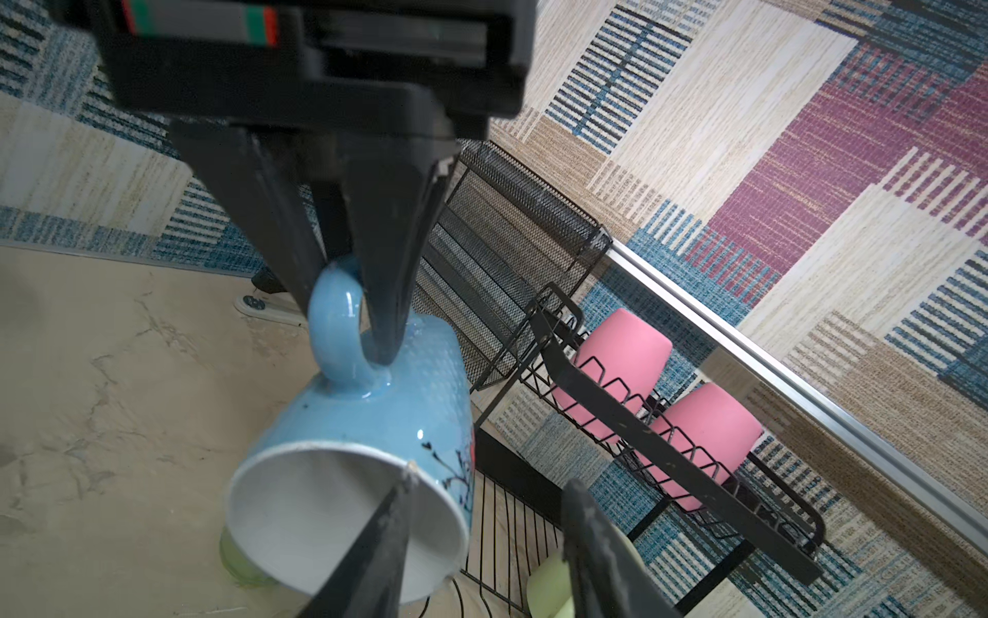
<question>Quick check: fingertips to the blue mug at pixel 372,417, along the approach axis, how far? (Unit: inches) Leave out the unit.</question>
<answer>1</answer>
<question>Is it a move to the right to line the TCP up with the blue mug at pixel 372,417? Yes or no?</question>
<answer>No.</answer>
